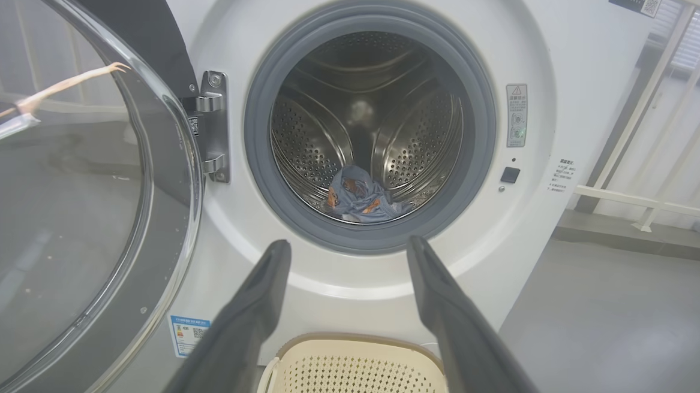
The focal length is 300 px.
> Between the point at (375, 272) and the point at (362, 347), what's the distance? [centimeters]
13.8 centimeters
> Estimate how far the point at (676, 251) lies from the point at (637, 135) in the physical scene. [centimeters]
57.7 centimeters
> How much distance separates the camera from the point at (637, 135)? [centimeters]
117.7 centimeters
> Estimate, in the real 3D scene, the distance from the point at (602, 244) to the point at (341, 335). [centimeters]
136.5 centimeters
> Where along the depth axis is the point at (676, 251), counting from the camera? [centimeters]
121.3 centimeters
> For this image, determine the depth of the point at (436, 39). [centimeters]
31.3 centimeters
